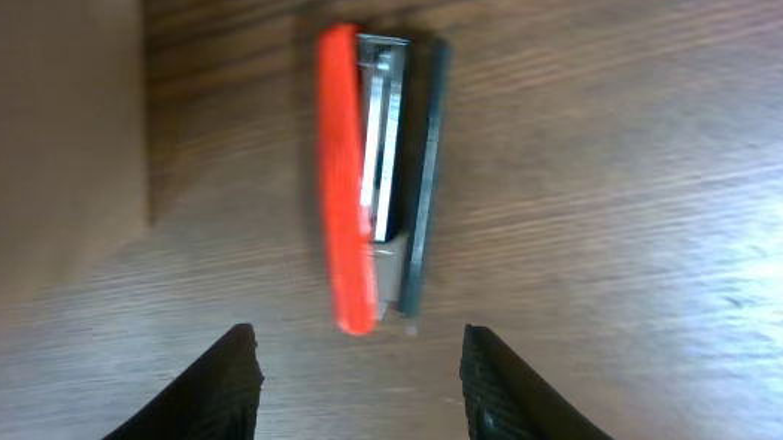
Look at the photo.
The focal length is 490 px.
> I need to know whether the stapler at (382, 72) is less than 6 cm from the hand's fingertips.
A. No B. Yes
A. No
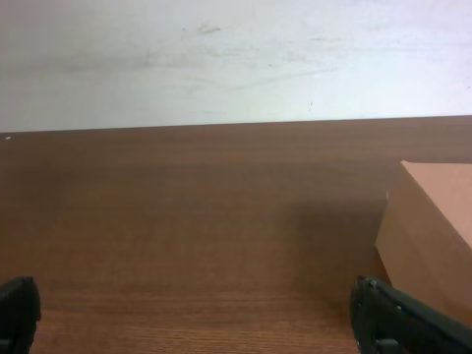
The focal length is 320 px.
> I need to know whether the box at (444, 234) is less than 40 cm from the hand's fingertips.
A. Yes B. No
A. Yes
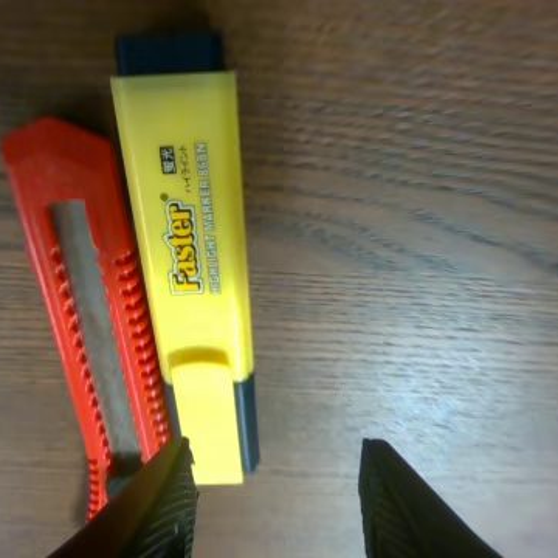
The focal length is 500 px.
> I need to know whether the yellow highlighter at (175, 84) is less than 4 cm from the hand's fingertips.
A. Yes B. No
B. No
